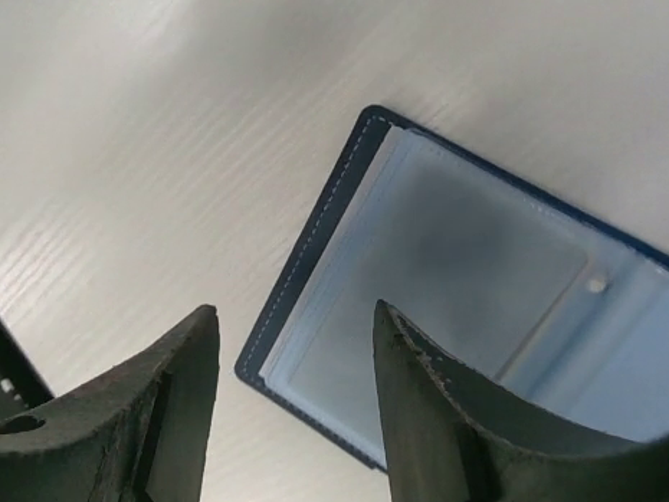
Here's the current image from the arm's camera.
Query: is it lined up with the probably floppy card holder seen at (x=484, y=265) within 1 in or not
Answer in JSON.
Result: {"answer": false}
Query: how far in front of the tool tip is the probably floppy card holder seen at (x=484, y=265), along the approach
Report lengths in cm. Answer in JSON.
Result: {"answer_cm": 1.7}
